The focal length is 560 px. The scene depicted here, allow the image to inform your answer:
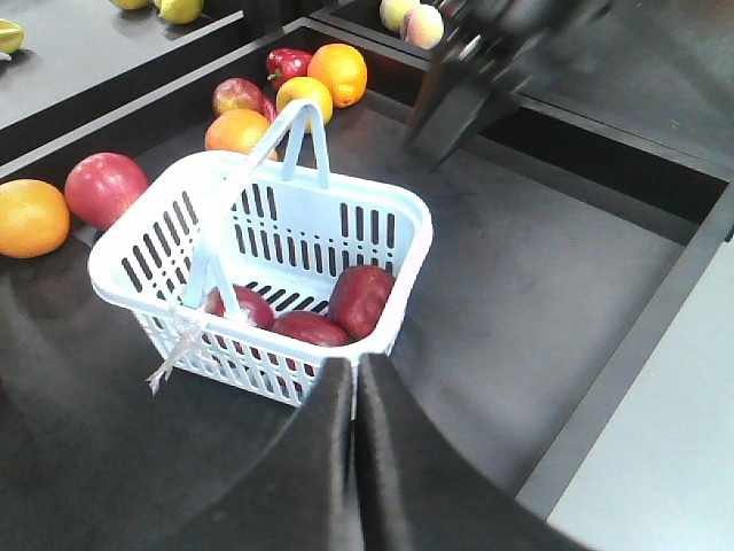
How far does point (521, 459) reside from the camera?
1.644 feet

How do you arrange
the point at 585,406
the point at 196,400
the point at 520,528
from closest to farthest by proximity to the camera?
the point at 520,528 < the point at 585,406 < the point at 196,400

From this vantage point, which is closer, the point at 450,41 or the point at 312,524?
the point at 312,524

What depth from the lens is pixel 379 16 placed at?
1079 mm

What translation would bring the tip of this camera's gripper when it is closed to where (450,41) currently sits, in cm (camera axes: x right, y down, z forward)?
(5.5, -14.9, 20.5)

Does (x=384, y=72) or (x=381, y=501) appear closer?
(x=381, y=501)

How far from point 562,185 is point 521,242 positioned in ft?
0.413

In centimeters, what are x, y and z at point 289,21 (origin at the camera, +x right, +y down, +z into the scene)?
(-12.0, -42.9, 106.5)

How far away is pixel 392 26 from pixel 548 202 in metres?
0.503

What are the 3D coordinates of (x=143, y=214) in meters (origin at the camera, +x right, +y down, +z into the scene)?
(-0.196, -0.033, 0.531)

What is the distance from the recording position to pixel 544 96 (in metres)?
0.778

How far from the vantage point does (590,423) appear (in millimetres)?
443

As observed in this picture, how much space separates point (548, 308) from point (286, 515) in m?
0.590

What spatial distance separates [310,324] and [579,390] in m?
0.265

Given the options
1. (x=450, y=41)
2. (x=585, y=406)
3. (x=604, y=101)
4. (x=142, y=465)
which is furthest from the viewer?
(x=604, y=101)

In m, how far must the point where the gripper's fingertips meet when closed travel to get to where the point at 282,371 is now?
0.371

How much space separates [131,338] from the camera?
0.609m

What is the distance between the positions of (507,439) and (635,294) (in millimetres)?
230

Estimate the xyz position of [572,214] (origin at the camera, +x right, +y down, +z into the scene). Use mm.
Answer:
(274, -45, 709)

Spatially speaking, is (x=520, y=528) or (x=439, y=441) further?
(x=439, y=441)

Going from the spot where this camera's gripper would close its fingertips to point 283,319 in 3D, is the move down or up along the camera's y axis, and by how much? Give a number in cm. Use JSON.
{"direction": "down", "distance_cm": 3.6}

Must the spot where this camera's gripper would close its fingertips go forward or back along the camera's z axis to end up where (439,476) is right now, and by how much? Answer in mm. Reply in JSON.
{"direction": "back", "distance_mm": 48}

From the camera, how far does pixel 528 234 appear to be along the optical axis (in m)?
0.689

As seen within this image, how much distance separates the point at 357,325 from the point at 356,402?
43.6cm

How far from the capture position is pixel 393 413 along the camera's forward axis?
0.294ft

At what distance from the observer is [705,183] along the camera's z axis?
65.0 cm

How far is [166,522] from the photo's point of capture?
477 millimetres
